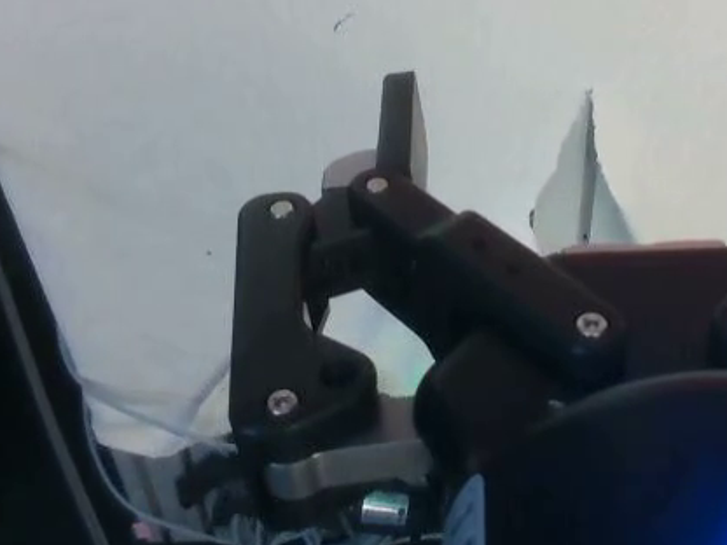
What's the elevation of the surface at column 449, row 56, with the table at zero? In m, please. Around 0.000 meters
